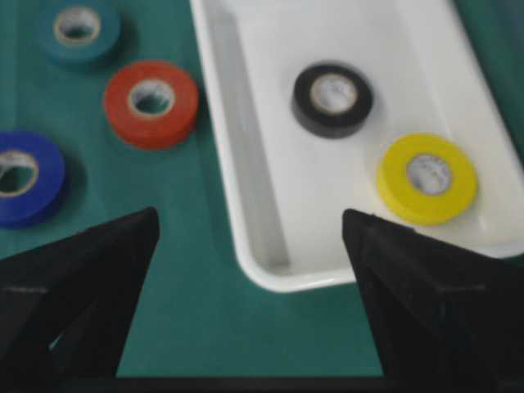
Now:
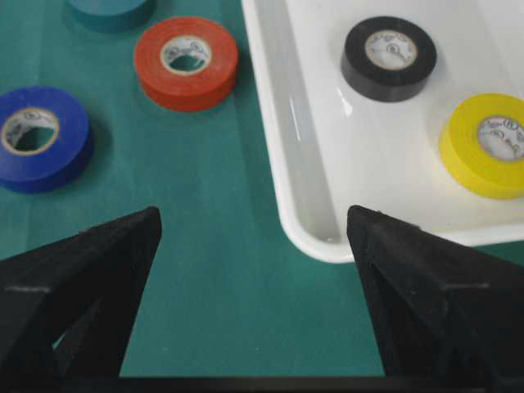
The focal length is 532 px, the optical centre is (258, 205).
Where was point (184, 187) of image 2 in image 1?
hidden
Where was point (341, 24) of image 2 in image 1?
[291, 66]
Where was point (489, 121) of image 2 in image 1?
[418, 158]
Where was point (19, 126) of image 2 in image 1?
[0, 168]
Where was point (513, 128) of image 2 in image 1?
[439, 163]
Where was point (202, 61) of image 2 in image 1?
[167, 104]
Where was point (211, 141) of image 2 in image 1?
[176, 177]
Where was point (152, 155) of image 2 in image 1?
[123, 191]
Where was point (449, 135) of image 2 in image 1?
[383, 171]
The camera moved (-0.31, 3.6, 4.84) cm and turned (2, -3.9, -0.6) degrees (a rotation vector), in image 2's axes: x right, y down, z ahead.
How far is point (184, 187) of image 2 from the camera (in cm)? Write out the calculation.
In image 1: hidden, so can't triangulate
Estimated depth: about 34.6 cm
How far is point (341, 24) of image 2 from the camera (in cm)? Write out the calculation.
In image 1: (291, 66)
Lens distortion: small
With the camera's turn undone = (291, 66) rotated by (-2, 3.9, 0.6) degrees = (328, 85)
Disparity in y = 85 - 24 = 61 px
Pixels from centre = 85 - 205 = -120 px
Depth = (focal length * move down - pixels from centre * move ahead) / disparity = (532 * 3.6 - (-120) * 4.84) / 61 = (1915.2 - (-580.8)) / 61 = 2496 / 61 = 40.9 cm
